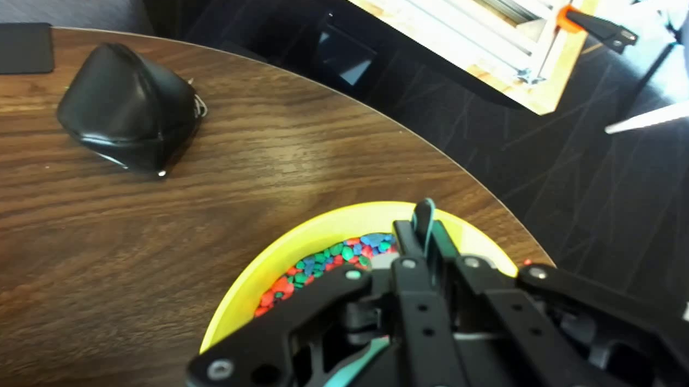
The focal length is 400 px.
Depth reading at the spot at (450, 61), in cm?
58.0 centimeters

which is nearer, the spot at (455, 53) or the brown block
can't see any brown block

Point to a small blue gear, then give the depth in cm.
no small blue gear visible

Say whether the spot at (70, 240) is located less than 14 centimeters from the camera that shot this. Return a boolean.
false

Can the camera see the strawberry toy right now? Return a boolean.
false

